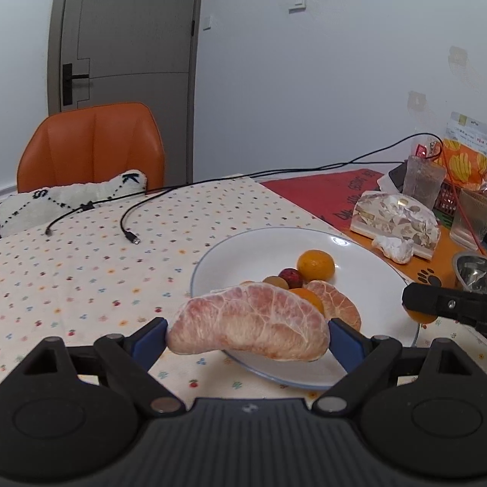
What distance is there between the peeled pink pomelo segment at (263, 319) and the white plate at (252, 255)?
It's about 16.4 cm.
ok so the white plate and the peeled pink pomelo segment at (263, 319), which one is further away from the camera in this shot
The white plate is farther.
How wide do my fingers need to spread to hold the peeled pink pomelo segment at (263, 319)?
Something like 3.7 cm.
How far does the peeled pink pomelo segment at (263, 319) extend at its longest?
Maybe 7.9 cm.
